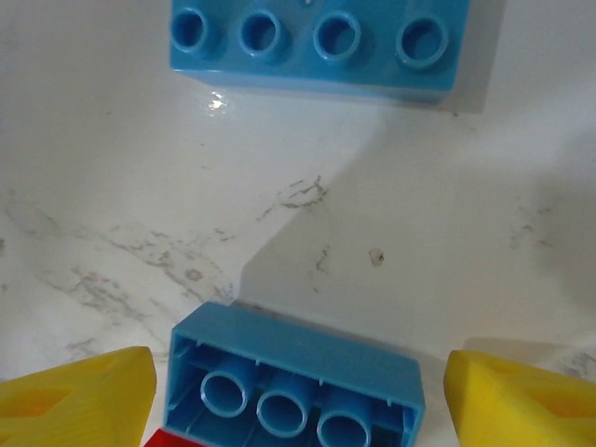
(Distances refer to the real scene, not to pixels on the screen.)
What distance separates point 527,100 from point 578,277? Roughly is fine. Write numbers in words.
Forty-five millimetres
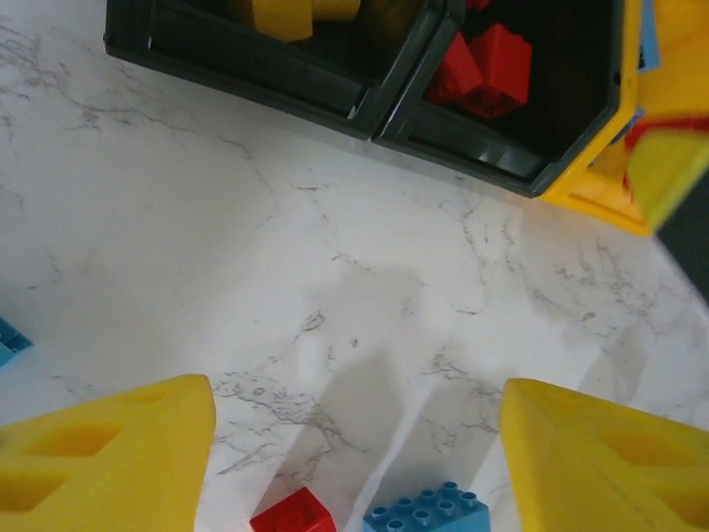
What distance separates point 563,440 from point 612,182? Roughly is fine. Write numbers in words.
Two hundred sixty-three millimetres
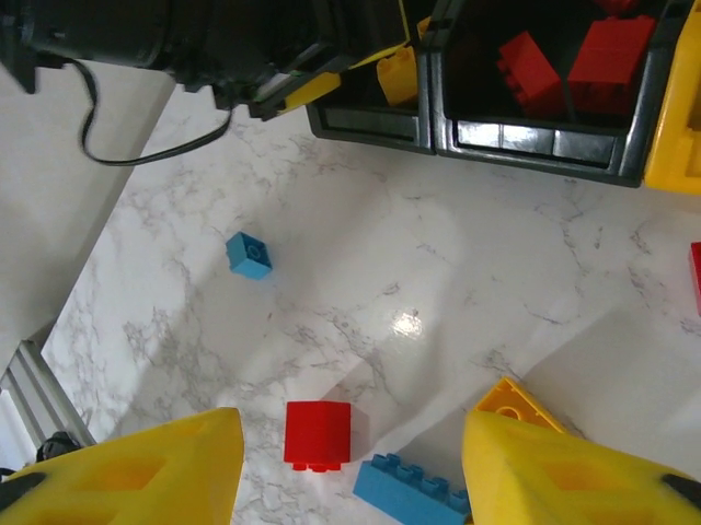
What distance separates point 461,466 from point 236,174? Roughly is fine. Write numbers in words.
Three hundred fifty millimetres
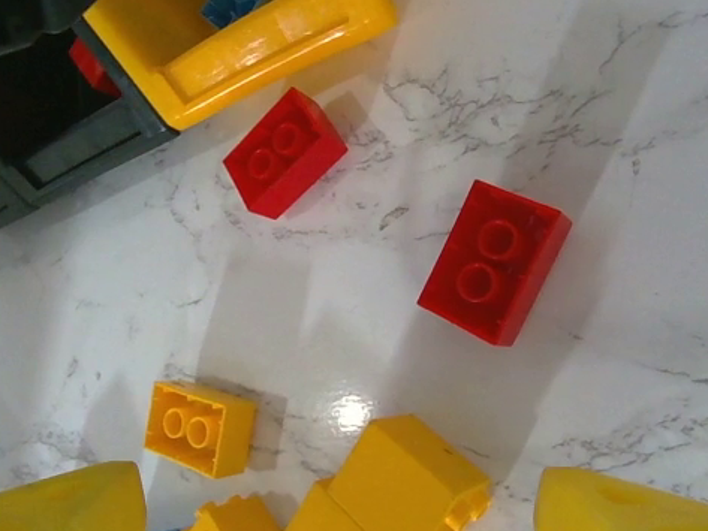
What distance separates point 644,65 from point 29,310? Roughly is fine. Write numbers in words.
Three hundred seventy-two millimetres
